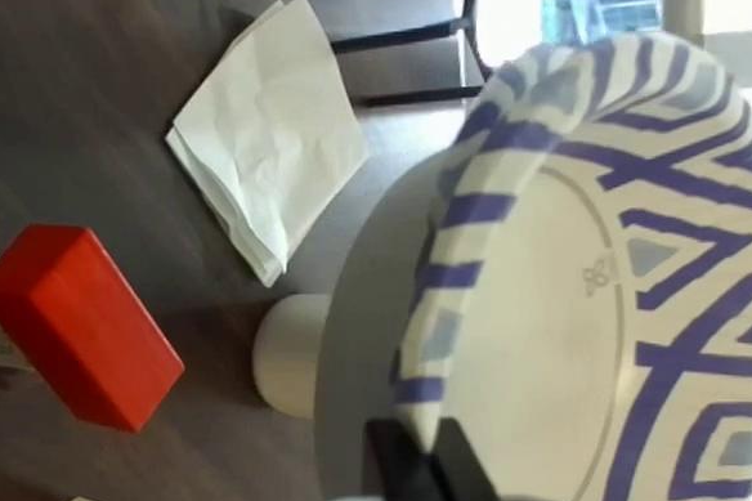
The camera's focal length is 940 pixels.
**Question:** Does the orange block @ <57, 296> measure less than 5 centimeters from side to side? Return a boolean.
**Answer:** true

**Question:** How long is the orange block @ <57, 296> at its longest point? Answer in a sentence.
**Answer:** That's around 6.5 centimeters.

